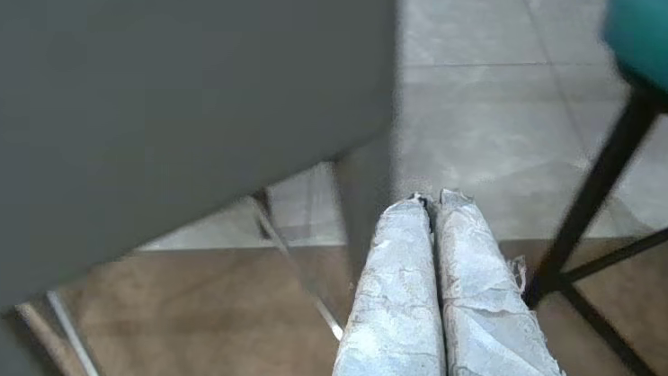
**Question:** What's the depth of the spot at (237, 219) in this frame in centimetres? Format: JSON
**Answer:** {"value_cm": 120.0}

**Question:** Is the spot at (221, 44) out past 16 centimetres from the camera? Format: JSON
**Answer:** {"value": true}

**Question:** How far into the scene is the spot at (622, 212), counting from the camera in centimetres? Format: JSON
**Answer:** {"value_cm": 114.7}

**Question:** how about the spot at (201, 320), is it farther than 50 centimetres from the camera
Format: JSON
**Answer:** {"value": true}

